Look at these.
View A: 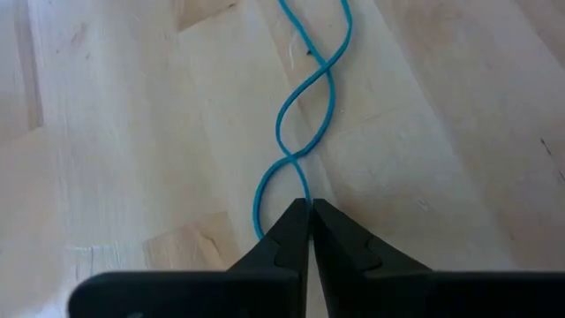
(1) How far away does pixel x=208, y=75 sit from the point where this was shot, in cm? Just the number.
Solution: 13.2
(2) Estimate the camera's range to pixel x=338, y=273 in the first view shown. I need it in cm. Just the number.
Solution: 7.2
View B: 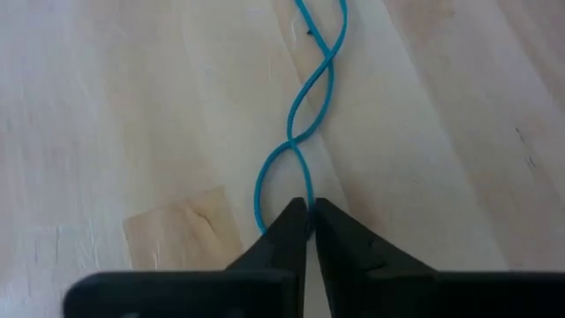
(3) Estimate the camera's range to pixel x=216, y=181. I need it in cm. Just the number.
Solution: 8.8
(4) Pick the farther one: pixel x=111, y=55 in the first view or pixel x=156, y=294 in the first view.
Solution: pixel x=111, y=55 in the first view
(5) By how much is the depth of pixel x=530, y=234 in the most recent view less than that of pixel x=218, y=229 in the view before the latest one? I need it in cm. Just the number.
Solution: 4.0
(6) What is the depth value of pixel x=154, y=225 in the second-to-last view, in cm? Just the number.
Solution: 12.5
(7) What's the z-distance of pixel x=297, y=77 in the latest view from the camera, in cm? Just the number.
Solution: 9.0
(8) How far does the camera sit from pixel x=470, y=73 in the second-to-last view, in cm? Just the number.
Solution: 10.5
